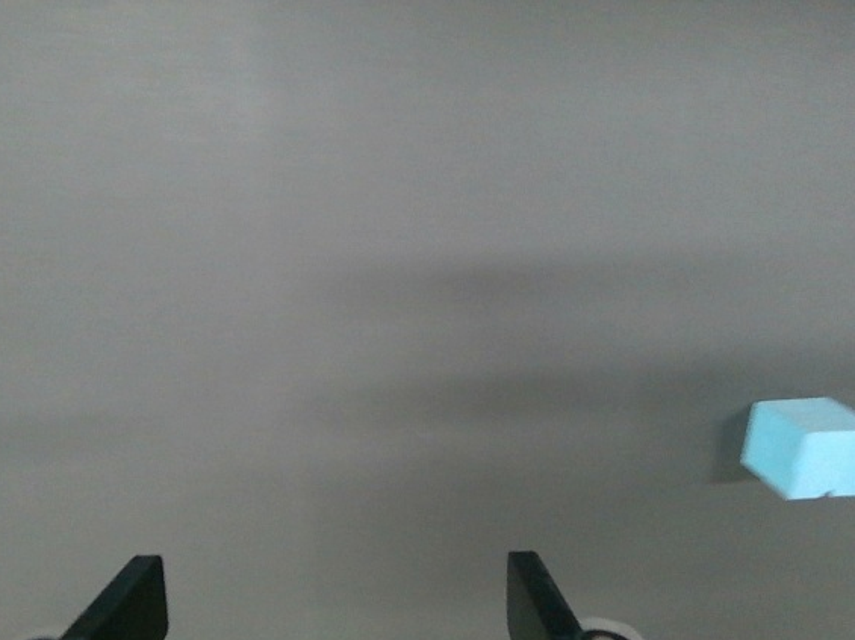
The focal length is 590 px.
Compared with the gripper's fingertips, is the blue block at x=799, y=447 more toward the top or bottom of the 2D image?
top
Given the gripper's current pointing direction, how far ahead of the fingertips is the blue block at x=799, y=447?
approximately 10.8 inches
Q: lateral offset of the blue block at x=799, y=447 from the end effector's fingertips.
right: 13.0 inches
